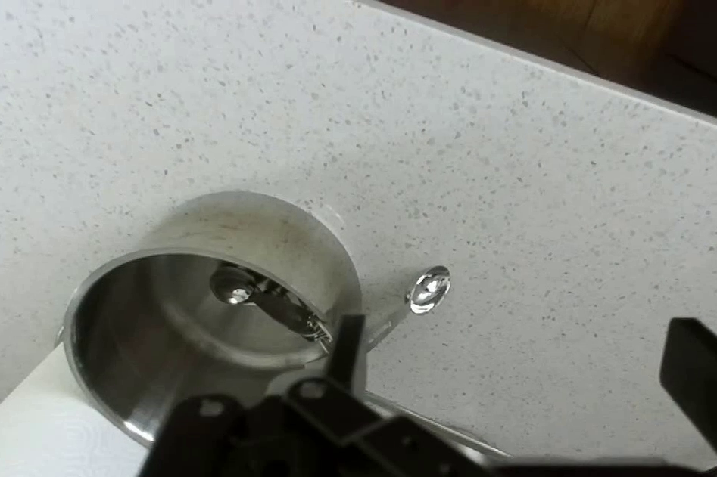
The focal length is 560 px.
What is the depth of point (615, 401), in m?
0.47
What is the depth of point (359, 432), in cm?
9.5
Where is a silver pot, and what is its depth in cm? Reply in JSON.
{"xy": [165, 345], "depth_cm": 41.3}
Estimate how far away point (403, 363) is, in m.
0.46
